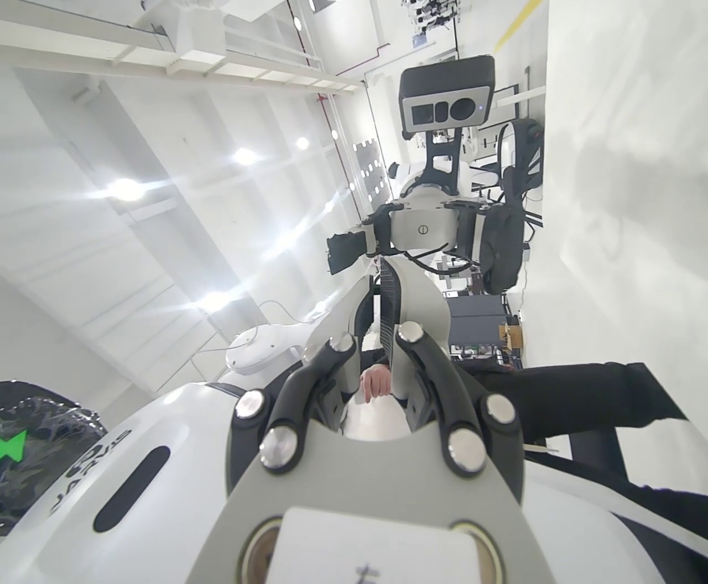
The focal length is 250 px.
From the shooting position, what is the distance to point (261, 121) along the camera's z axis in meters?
4.886

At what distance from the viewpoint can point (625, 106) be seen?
18.8cm

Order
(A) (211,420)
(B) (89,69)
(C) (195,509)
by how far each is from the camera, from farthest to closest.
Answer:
(B) (89,69), (A) (211,420), (C) (195,509)

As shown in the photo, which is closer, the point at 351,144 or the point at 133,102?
the point at 133,102

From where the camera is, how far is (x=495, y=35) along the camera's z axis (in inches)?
124.66

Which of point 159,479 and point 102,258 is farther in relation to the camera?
point 102,258

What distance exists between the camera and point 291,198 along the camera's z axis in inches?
212.96

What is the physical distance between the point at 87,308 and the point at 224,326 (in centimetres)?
172.4

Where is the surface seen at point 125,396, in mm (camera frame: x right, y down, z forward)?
(-3681, 1822, 3626)

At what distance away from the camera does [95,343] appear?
128.49 inches

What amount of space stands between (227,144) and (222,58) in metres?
1.212

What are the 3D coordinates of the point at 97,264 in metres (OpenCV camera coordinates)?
(-3.699, -0.113, 3.280)

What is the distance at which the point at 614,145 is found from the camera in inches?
8.17

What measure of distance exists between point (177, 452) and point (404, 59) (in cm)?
726.7

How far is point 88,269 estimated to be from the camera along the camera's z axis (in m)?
3.199

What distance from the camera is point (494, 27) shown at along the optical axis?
124.93 inches

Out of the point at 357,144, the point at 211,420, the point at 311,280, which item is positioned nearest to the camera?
the point at 211,420

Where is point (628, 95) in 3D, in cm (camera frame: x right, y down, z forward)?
(18.9, -13.3, 18.3)

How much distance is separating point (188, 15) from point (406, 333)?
5432 mm

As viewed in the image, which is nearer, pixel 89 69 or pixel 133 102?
pixel 89 69

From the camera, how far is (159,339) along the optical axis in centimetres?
382.9

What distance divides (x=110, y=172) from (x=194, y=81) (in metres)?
1.944

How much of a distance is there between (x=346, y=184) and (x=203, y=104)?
3.443m
